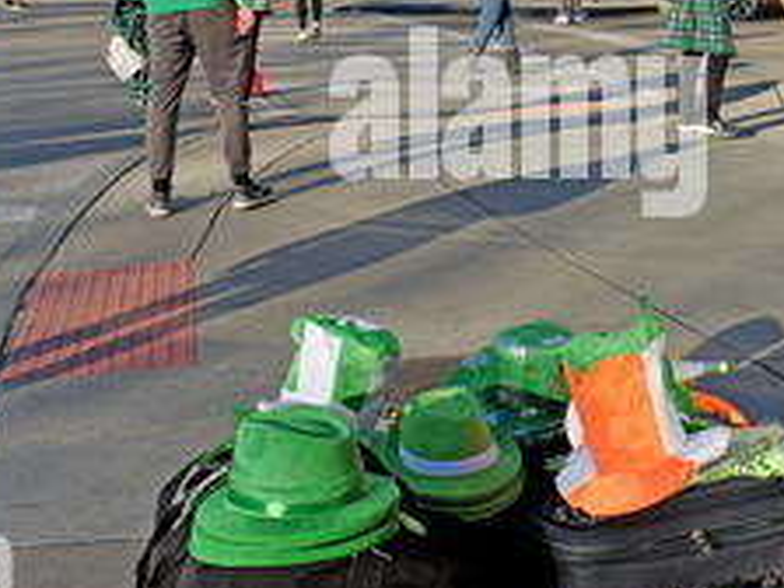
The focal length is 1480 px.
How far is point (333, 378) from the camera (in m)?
3.377
